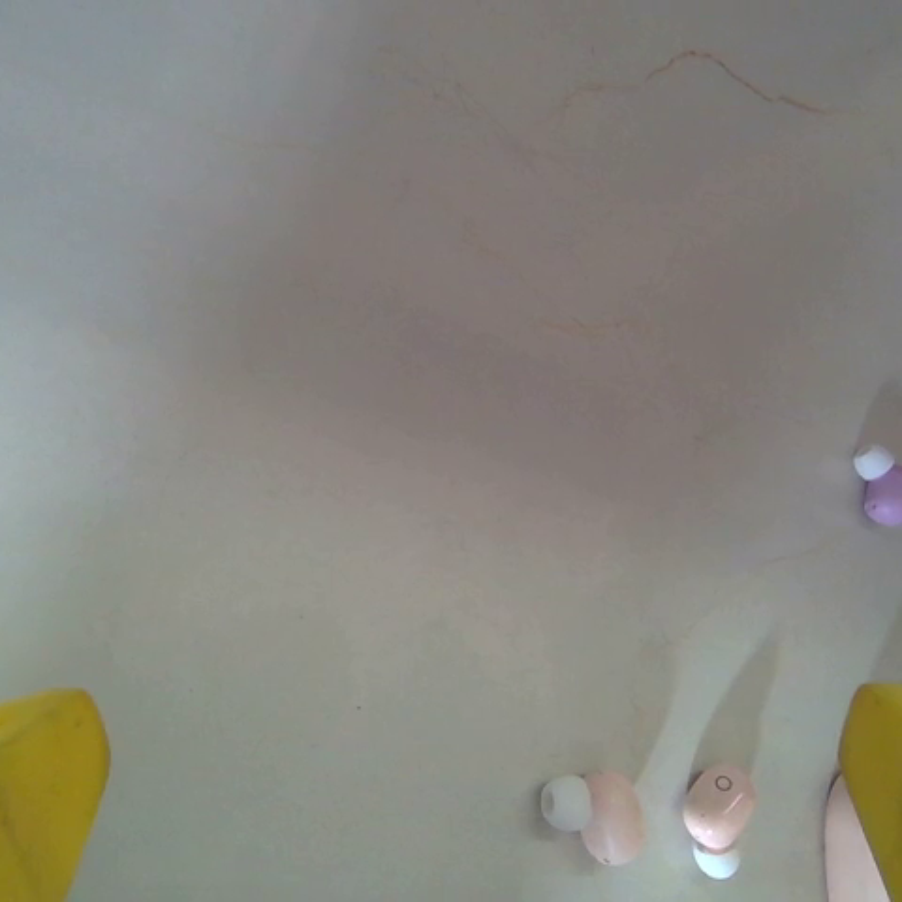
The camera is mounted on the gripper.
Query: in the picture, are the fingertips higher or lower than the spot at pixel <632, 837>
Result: The fingertips are higher in the picture.
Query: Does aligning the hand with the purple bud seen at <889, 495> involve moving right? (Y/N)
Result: Y
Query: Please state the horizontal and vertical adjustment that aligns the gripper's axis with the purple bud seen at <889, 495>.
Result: In gripper coordinates, pointing the fingers straight at the purple bud seen at <889, 495> calls for a shift of 5.5 inches right and 1.9 inches down.
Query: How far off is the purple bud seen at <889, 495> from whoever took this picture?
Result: The picture puts the purple bud seen at <889, 495> at a depth of 9.6 inches.
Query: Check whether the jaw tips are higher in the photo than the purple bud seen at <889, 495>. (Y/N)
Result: N.
